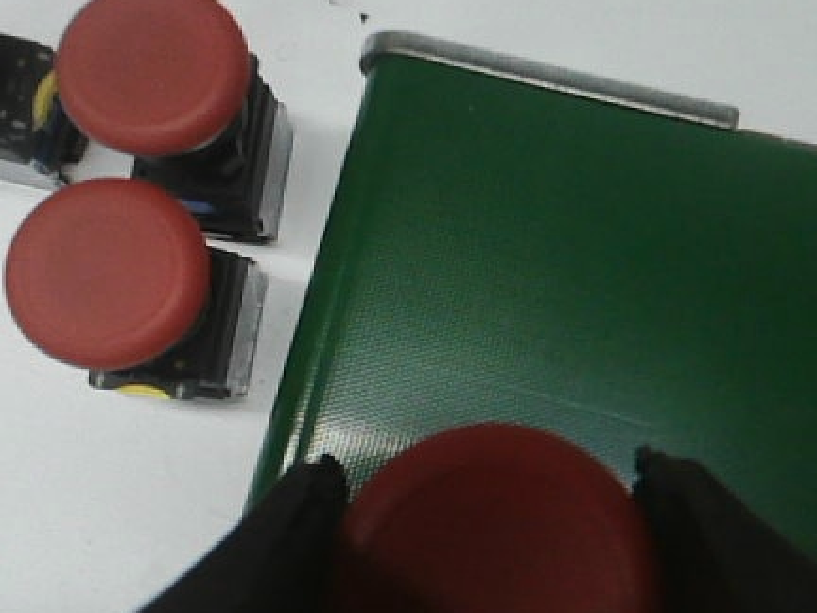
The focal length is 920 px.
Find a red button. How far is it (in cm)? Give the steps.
Pixel: (108, 265)
Edge pixels: (6, 273), (208, 273)
Apparent size = 208 − 6 = 202 px
Actual size ≈ 3.8 cm
Distance = focal length × actual size / apparent size = 920 × 3.8 / 202 = 17.3 cm
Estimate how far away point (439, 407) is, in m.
0.183
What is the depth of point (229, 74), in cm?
18.9
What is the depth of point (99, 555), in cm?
24.1
